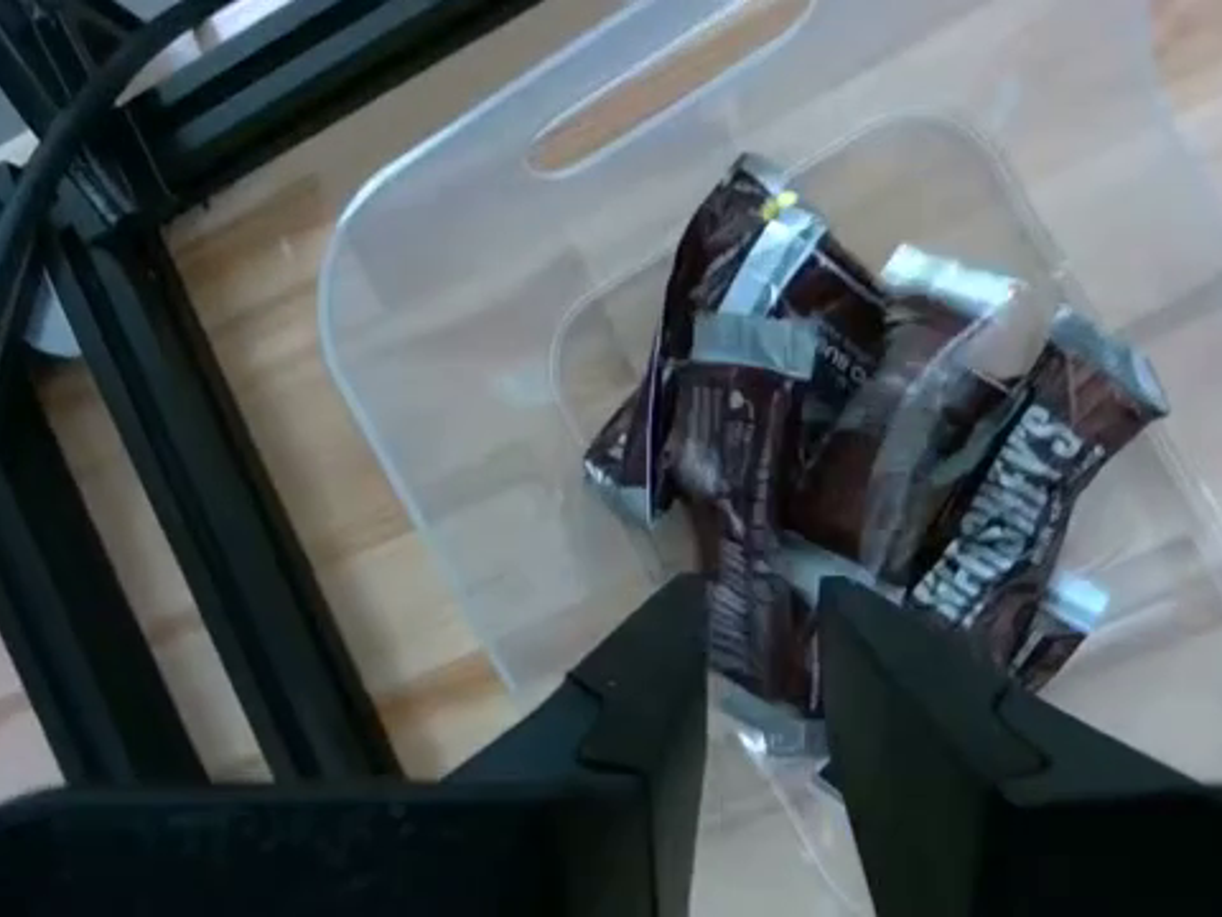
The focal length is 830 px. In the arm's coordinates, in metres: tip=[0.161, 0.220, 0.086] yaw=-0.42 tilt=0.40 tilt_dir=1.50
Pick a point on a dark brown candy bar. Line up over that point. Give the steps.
Dark brown candy bar: at (1093, 385)
Where the gripper would land: (783, 567)
Error right in the picture ≈ 0.065 m
Error up in the picture ≈ 0.038 m
Picture right, in the arm's axes = (cos(yaw), sin(yaw)) = (cos(-0.42), sin(-0.42)) = (0.913, -0.408)
Picture up, in the arm's axes = (-sin(yaw), cos(yaw)) = (0.408, 0.913)
Move = error right × picture right + error up × picture up = 0.065 × (0.913, -0.408) + 0.038 × (0.408, 0.913) = (0.075, 0.008) m
Target = tip + move = (0.161, 0.220) + (0.075, 0.008) = (0.236, 0.228) m
Distance to move = √(0.075² + 0.008²) = 0.075 m
Lined up to begin with (within 0.02 m)? 0.075 ≥ 0.02, so no
